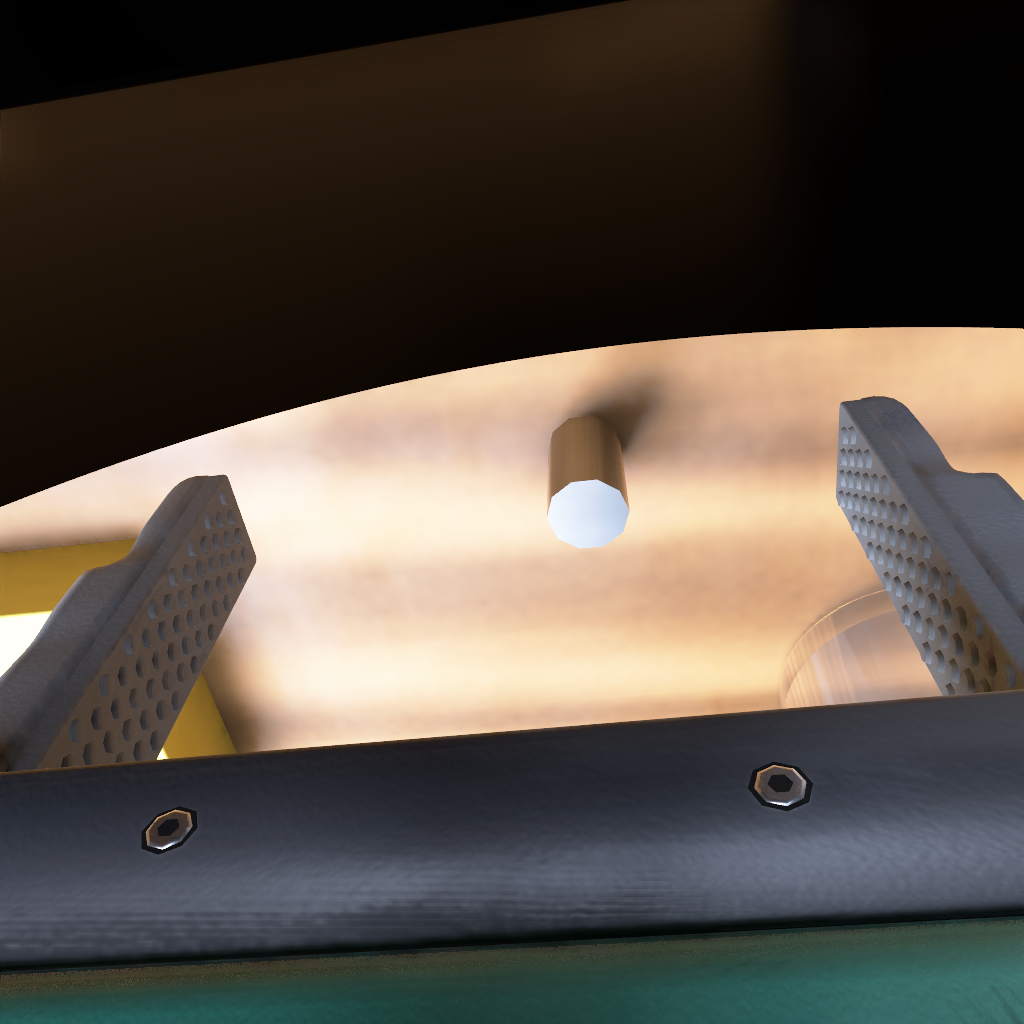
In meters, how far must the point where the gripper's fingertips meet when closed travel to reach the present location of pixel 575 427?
0.029

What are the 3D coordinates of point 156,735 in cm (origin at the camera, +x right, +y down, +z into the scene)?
(-5.2, 3.3, 13.0)

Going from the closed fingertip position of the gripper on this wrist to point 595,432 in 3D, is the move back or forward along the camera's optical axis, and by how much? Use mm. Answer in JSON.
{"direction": "forward", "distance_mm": 21}

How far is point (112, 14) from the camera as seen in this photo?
0.156 metres

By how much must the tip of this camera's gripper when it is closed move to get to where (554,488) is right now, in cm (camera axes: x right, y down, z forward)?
(0.5, 0.0, 0.8)

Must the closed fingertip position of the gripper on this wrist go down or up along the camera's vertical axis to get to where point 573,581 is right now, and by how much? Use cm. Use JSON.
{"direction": "down", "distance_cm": 2.2}

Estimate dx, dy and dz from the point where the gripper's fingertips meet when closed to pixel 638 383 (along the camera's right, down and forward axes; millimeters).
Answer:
(24, -22, 23)

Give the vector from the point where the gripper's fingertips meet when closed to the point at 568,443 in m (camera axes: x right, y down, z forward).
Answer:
(0.008, -0.009, 0.019)

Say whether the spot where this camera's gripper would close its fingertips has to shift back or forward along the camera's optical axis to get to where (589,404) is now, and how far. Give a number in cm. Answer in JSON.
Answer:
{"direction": "forward", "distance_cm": 2.6}

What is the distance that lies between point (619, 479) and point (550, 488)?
1.4cm

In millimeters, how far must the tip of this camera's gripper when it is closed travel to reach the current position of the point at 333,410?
54

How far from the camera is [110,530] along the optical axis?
214mm

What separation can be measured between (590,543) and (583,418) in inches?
1.21

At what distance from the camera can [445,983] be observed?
0.194 ft

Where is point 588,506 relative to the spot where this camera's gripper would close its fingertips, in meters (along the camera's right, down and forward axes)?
(0.012, 0.004, 0.007)

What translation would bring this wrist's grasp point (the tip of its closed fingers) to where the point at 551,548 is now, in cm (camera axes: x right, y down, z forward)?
(0.6, 1.4, 4.6)

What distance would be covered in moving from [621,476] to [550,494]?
1.5 cm

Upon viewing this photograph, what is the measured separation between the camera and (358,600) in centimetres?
22.2

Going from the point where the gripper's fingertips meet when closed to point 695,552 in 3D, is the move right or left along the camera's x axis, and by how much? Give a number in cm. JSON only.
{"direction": "right", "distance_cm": 4.0}

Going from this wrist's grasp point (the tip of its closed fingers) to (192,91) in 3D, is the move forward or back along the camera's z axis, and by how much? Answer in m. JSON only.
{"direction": "back", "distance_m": 0.043}
